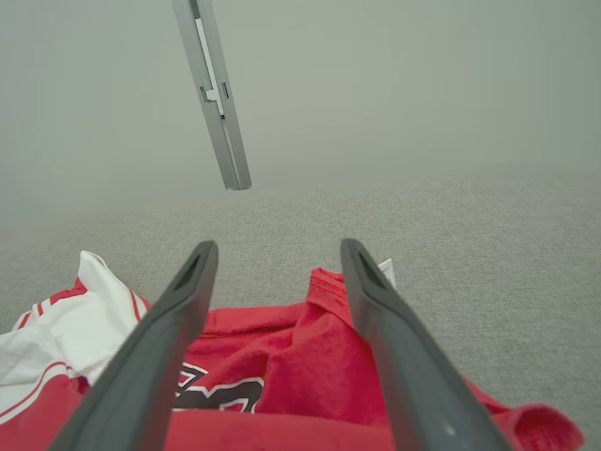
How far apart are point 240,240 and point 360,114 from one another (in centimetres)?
50.9

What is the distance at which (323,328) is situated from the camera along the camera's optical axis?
0.596 ft

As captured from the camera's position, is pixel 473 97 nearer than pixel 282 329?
No

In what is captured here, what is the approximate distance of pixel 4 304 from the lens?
0.986ft

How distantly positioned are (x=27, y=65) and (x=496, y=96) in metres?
1.088

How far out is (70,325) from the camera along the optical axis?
242mm

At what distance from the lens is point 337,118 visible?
28.75 inches

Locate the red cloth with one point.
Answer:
(306, 351)

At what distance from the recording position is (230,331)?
22.8 cm

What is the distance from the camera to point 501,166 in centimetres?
46.8

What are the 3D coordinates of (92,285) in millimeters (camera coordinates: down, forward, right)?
(60, 280, -203)

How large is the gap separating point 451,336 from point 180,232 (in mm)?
311

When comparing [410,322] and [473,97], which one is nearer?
[410,322]

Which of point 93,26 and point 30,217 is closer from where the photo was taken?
point 93,26

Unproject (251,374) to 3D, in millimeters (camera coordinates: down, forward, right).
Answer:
(95, 193, -31)

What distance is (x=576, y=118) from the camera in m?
0.731

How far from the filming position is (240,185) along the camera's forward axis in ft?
2.703

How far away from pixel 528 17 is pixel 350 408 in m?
0.807
